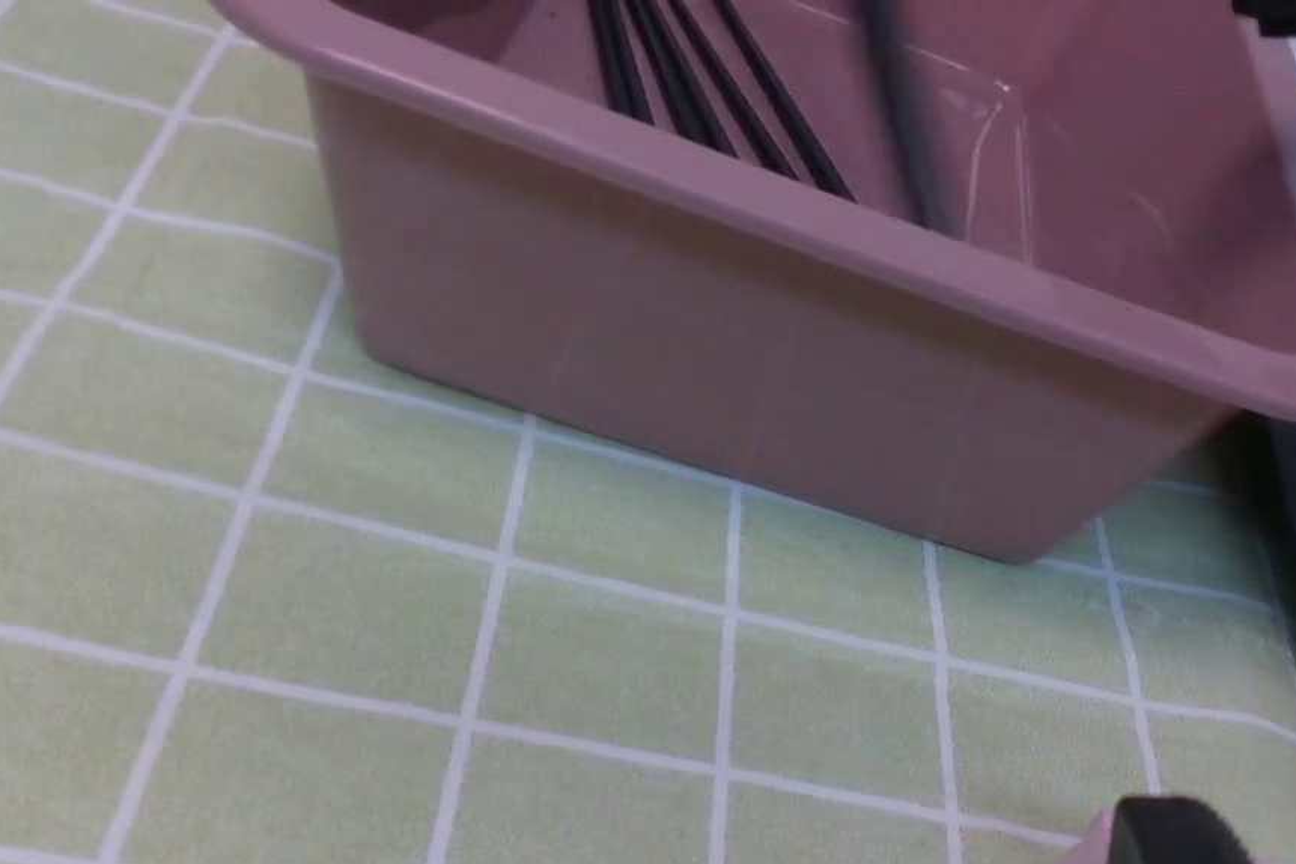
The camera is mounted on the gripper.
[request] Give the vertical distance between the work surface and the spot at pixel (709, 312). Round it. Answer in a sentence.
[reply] Measured up from the work surface, the spot at pixel (709, 312) is at 5 cm.
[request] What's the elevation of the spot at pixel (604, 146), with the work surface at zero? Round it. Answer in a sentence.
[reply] The spot at pixel (604, 146) is 9 cm above the work surface.
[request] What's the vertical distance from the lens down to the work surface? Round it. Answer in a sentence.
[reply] The camera is 21 cm above the work surface.
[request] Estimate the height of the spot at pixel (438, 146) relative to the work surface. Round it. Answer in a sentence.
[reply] Relative to the work surface, the height of the spot at pixel (438, 146) is 7 cm.
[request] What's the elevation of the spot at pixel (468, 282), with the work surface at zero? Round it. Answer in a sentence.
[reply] Relative to the work surface, the height of the spot at pixel (468, 282) is 4 cm.
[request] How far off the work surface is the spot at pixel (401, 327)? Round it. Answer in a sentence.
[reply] Relative to the work surface, the height of the spot at pixel (401, 327) is 2 cm.
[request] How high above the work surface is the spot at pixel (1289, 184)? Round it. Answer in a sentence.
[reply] Measured up from the work surface, the spot at pixel (1289, 184) is at 9 cm.
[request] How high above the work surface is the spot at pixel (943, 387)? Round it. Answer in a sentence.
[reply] Measured up from the work surface, the spot at pixel (943, 387) is at 5 cm.
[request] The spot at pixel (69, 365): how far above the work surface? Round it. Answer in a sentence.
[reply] The spot at pixel (69, 365) is 0 cm above the work surface.
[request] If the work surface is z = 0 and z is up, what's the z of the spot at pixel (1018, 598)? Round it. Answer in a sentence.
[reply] The spot at pixel (1018, 598) is 0 cm above the work surface.
